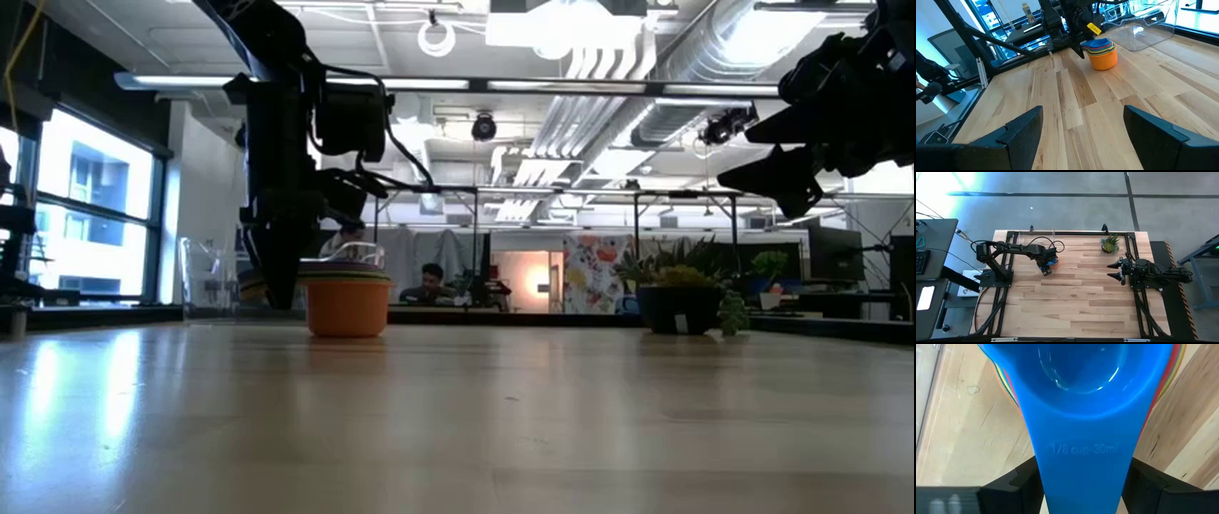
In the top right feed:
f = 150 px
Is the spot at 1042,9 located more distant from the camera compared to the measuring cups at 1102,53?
yep

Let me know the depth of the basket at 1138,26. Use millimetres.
446

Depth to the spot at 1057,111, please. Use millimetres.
375

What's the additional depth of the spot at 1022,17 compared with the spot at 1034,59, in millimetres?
2560

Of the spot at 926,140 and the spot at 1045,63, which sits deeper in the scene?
spot at 1045,63

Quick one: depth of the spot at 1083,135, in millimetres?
290

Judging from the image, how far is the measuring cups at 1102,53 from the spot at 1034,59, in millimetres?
425

